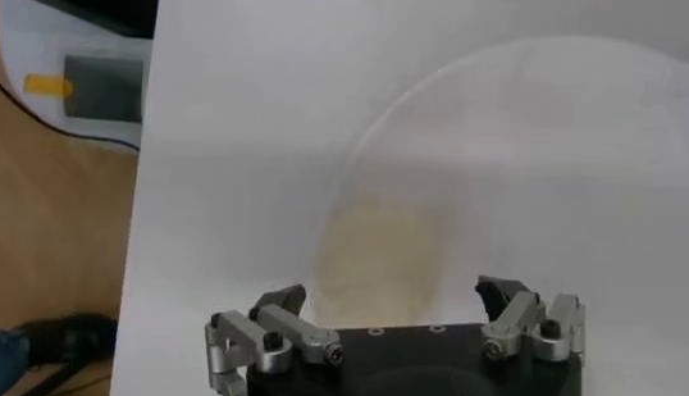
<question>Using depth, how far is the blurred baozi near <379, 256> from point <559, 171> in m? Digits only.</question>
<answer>0.132</answer>
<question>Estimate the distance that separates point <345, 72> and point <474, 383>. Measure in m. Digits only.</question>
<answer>0.222</answer>
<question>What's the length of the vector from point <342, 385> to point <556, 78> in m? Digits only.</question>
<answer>0.232</answer>
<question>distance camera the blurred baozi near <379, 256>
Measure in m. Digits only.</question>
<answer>0.281</answer>
